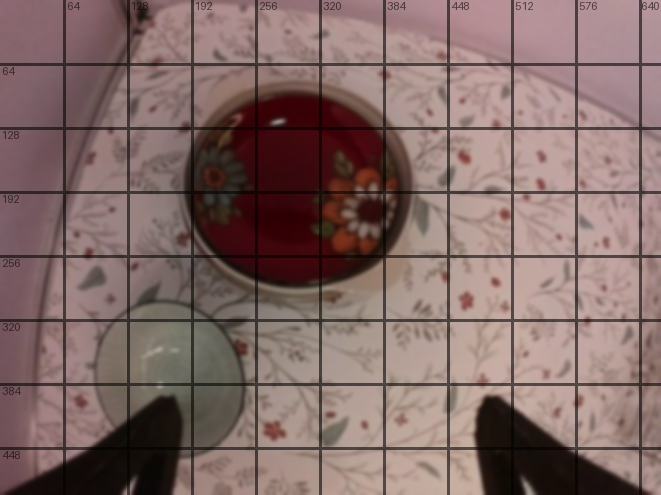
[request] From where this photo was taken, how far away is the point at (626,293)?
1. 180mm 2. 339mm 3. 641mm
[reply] 2
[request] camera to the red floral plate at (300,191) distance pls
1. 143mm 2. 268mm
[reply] 2
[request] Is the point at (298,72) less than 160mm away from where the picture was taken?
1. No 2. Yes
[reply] 1
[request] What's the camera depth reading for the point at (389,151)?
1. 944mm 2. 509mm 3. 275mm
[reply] 3
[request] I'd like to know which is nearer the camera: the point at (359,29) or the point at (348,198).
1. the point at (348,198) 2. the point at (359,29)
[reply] 1
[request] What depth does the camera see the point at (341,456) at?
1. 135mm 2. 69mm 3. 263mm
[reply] 3
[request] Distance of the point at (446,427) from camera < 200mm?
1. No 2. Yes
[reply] 1
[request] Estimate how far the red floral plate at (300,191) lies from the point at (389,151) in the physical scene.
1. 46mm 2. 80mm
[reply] 2
